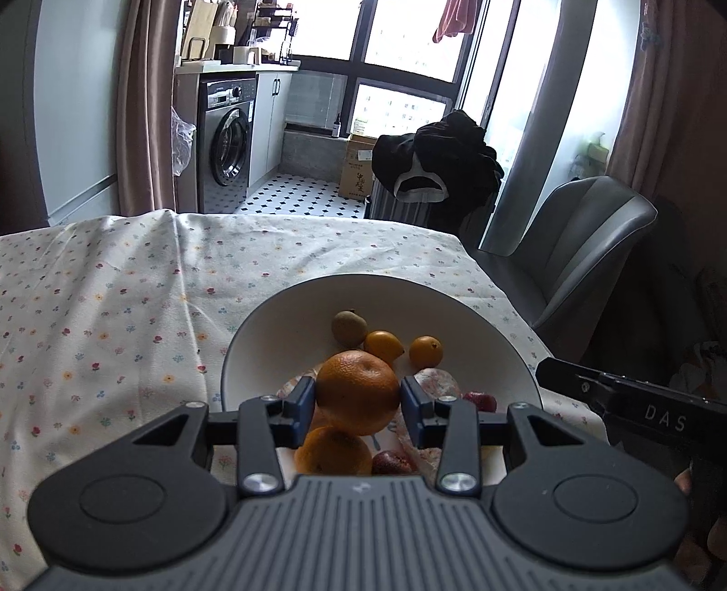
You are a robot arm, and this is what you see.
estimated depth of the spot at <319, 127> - 248 centimetres
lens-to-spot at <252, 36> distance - 190 centimetres
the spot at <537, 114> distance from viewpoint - 92 centimetres
